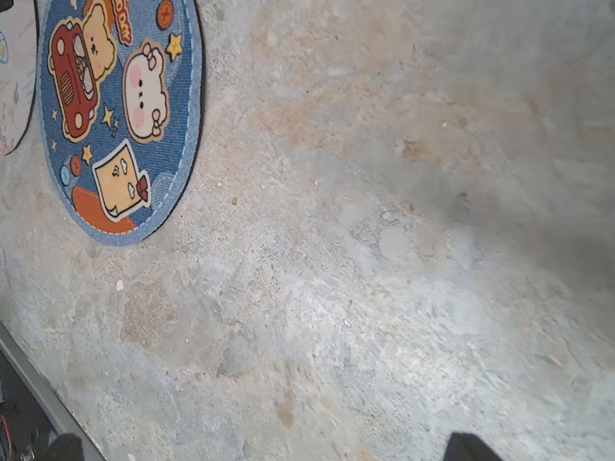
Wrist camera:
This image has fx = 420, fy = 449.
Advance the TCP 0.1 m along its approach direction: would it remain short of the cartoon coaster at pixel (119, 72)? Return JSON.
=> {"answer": true}
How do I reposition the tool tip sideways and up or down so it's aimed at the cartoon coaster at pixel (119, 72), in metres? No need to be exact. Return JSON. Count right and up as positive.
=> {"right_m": -0.09, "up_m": 0.04}
